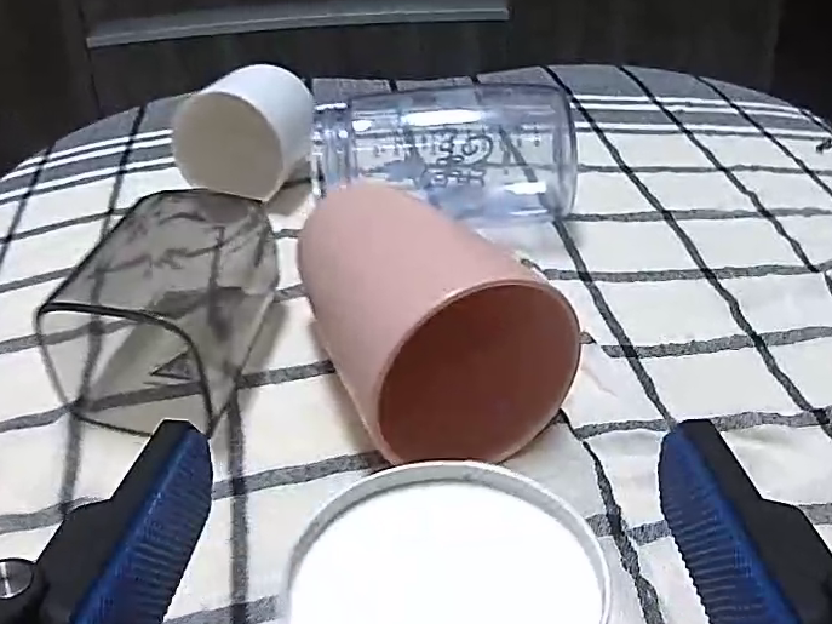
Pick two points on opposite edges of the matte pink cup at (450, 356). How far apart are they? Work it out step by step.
True size ~ 10.8 cm
Opposite edges: (301, 266), (551, 418)
Apparent size = sqrt((551 - 301)**2 + (418 - 266)**2) = 293 px
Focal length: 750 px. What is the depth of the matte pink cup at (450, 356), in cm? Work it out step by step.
Depth = focal length * true size / apparent size = 750 * 10.8 / 293 = 27.6 cm
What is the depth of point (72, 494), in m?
0.228
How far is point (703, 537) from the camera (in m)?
0.093
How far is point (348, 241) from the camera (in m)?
0.265
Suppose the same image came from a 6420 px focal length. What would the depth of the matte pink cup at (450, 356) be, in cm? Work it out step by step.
Depth = focal length * true size / apparent size = 6420 * 10.8 / 293 = 236.6 cm
